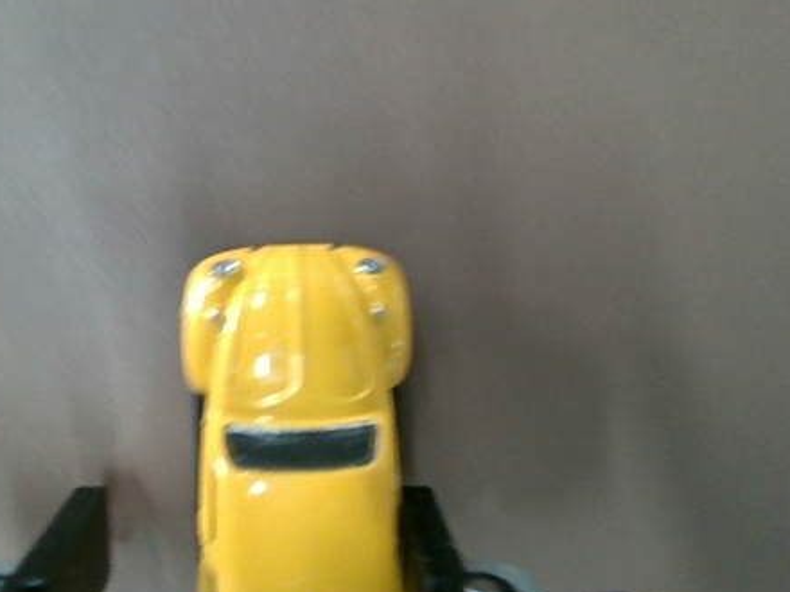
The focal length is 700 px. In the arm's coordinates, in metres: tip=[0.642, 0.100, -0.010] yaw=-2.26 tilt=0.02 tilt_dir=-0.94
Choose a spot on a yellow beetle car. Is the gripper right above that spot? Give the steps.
Yellow beetle car: pixel (297, 329)
Where the gripper would land: (252, 514)
Offset right in the image ≈ 0.012 m
Offset up in the image ≈ 0.050 m
Image right, in the arm's axes = (cos(yaw), sin(yaw)) = (cos(-2.26), sin(-2.26)) = (-0.636, -0.772)
Image up, in the arm's axes = (-sin(yaw), cos(yaw)) = (0.772, -0.636)
Move = offset right × image right + offset up × image up = 0.012 × (-0.636, -0.772) + 0.050 × (0.772, -0.636) = (0.031, -0.041) m
New position = tip + move = (0.642, 0.100) + (0.031, -0.041) = (0.673, 0.059) m
Distance to move = √(0.031² + (-0.041)²) = 0.051 m
Lined up (within 0.02 m)? 0.051 ≥ 0.02, so no
